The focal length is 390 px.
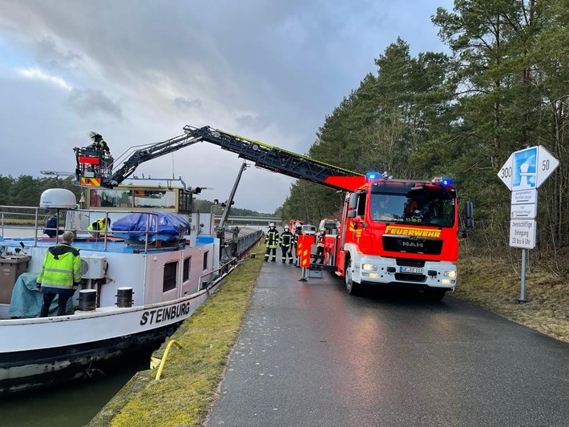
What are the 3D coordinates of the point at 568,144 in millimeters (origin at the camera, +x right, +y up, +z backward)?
(8275, 2008, -11500)

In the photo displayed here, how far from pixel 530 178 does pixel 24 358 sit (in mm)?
10153

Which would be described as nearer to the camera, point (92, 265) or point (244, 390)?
point (244, 390)

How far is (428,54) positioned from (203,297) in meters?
17.4

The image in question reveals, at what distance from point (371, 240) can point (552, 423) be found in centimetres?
546

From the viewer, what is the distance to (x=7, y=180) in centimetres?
4797

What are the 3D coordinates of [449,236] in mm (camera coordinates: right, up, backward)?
(3601, -508, -8633)

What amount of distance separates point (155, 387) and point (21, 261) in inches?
171

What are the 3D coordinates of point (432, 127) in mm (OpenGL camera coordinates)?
(8292, 4809, -22141)

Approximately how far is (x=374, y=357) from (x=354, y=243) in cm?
471

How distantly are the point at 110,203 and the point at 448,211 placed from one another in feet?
29.4

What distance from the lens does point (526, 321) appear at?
7391 millimetres

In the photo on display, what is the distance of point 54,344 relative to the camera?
5.55m

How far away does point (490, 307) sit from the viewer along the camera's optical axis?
350 inches

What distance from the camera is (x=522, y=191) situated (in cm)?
917

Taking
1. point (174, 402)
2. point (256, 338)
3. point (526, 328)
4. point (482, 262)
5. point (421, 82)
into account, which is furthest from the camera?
point (421, 82)

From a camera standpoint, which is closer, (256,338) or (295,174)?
(256,338)

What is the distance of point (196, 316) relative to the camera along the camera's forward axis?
23.6 ft

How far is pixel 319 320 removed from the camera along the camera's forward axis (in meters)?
6.99

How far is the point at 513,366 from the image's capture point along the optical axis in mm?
4891

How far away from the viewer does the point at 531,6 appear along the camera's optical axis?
15938 mm

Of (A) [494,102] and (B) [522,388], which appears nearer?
(B) [522,388]

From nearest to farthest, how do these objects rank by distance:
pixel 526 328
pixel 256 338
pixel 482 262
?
pixel 256 338, pixel 526 328, pixel 482 262
